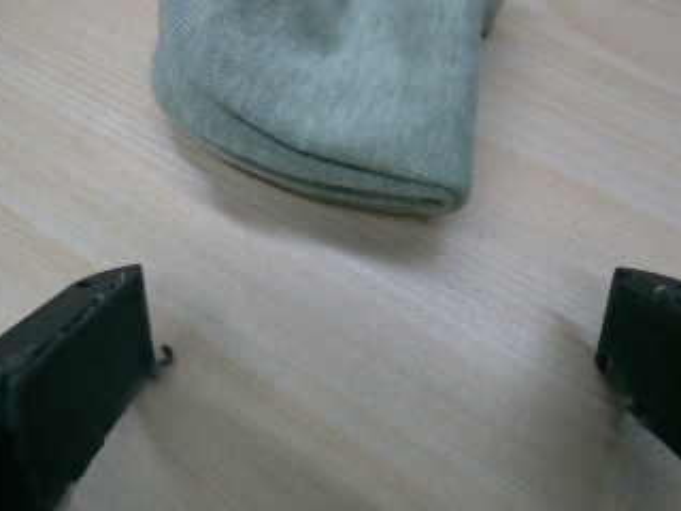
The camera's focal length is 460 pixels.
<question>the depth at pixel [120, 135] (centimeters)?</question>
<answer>12.2</answer>
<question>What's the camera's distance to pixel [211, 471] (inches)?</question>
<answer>3.5</answer>
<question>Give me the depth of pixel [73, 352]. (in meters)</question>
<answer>0.062</answer>
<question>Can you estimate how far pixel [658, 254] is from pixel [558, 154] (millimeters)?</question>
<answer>34</answer>
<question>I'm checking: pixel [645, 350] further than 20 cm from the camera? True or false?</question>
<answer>false</answer>
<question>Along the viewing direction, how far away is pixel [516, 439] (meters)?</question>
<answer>0.092</answer>
